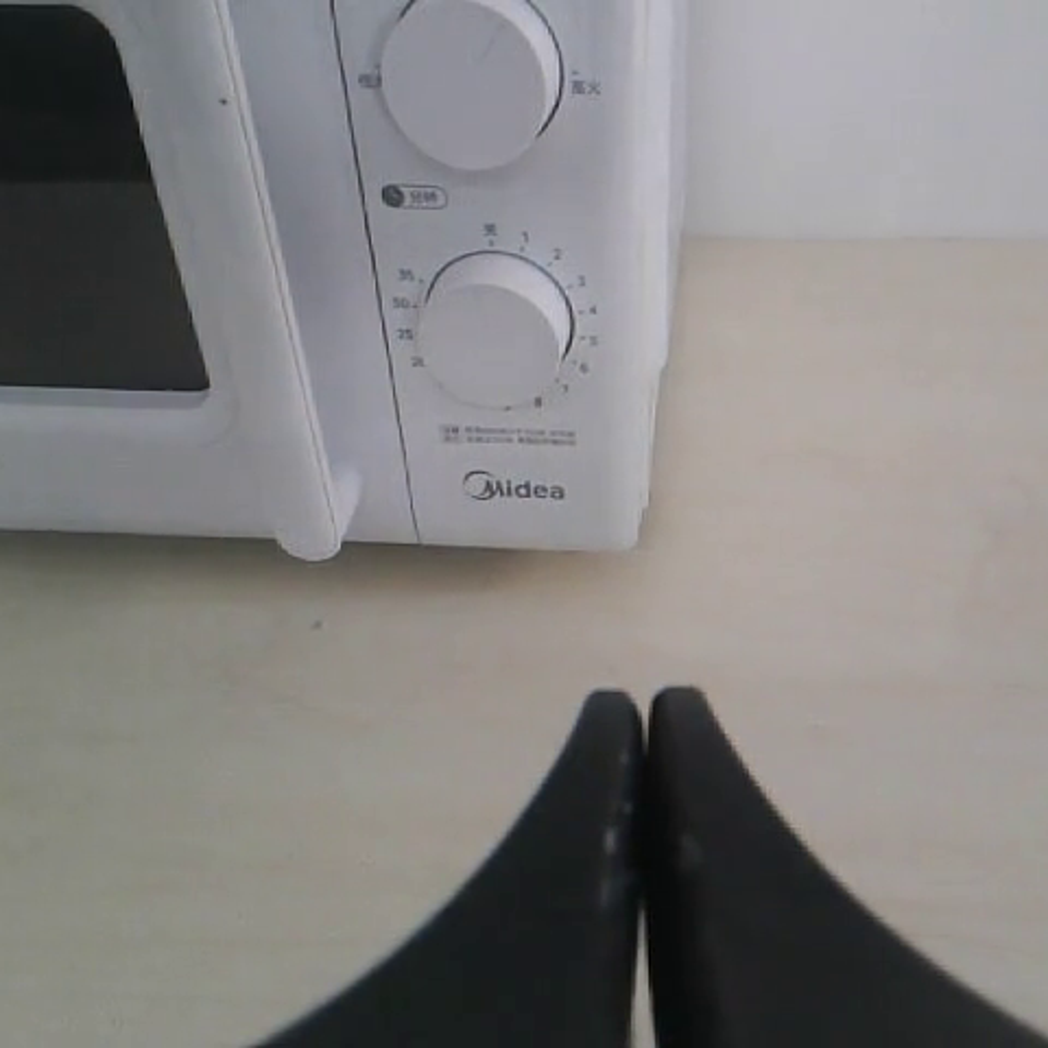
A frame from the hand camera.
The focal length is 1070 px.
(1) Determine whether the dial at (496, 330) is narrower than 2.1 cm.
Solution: No
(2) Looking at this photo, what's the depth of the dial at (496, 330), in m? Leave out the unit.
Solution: 0.324
